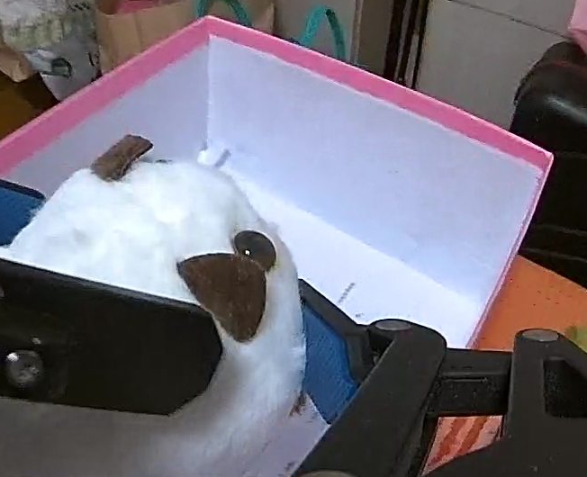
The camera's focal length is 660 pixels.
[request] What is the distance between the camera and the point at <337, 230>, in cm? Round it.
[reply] Approx. 40 centimetres.
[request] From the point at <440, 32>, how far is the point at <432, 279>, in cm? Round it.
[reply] Approx. 78 centimetres.
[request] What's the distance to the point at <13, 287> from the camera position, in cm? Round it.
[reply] Approx. 7 centimetres.
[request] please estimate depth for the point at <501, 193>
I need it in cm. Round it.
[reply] Approx. 33 centimetres.
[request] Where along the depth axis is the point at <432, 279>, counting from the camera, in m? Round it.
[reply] Approx. 0.38 metres.
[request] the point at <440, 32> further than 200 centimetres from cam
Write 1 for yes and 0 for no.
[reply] 0
